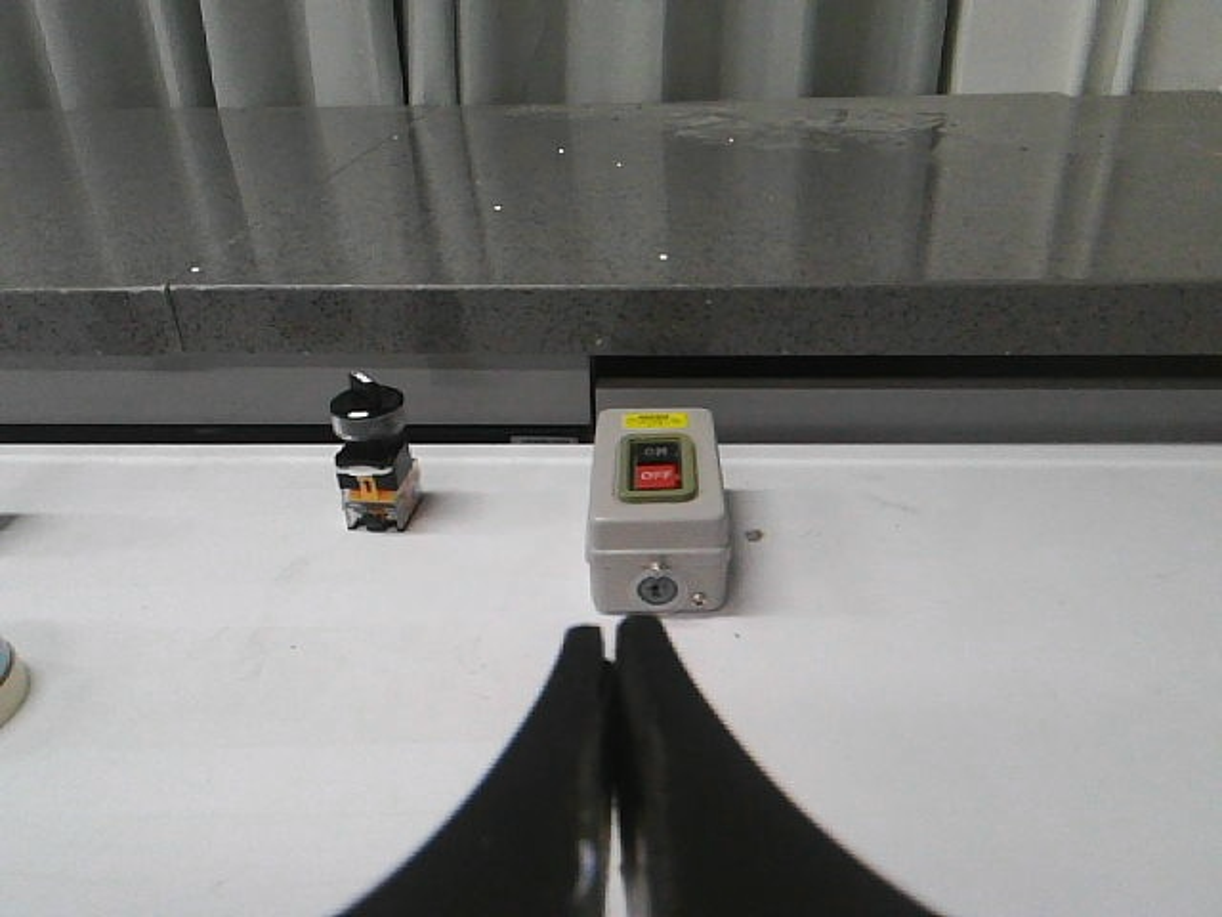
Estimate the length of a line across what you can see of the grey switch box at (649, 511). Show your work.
Actual span ~ 5.6 cm
Edges: (589, 511), (728, 511)
Span in pixels = 728 - 589 = 139 px
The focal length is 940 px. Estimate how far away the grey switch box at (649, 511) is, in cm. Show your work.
Depth = focal length * actual span / span in pixels = 940 * 5.6 / 139 = 37.9 cm
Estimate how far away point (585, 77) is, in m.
1.059
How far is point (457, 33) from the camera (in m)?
1.000
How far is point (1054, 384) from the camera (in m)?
0.506
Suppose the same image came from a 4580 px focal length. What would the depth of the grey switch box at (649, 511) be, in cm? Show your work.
Depth = focal length * actual span / span in pixels = 4580 * 5.6 / 139 = 184.5 cm
